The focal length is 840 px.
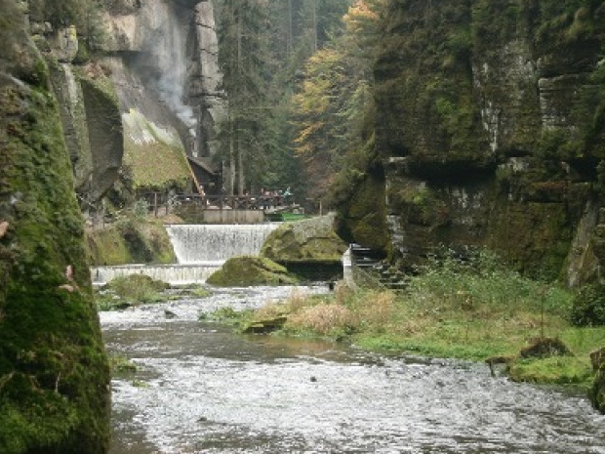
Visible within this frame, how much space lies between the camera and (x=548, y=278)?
67.6 ft

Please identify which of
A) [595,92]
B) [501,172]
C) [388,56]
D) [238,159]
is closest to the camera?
[595,92]

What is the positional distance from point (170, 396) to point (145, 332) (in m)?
7.87

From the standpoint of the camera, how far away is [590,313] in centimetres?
1659

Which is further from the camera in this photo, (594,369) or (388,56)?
(388,56)

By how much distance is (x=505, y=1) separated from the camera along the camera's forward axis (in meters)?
23.7

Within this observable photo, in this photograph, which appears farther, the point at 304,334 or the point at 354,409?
the point at 304,334

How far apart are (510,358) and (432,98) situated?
12630mm

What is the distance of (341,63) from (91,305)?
58.2m

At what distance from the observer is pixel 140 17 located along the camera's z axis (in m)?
54.0

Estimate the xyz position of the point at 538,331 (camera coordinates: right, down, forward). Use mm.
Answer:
(4695, 2080, 16674)

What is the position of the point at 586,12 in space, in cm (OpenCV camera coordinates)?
(685, -517, 2007)

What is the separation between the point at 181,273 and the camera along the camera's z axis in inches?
1307

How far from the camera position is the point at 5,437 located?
2.74m

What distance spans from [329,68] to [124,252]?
28.4 metres

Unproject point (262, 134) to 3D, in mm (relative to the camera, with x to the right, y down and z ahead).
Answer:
(-2708, -6213, 56370)

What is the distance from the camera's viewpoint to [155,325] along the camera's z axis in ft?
69.5

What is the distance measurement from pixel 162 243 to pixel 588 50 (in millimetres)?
24228

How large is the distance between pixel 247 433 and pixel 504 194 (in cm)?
1514

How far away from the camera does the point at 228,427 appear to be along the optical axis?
10.3 m

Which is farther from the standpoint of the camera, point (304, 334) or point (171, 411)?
point (304, 334)

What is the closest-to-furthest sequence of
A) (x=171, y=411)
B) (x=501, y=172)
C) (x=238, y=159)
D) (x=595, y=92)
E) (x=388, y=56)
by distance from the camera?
(x=171, y=411)
(x=595, y=92)
(x=501, y=172)
(x=388, y=56)
(x=238, y=159)

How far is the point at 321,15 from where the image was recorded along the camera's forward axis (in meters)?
72.9
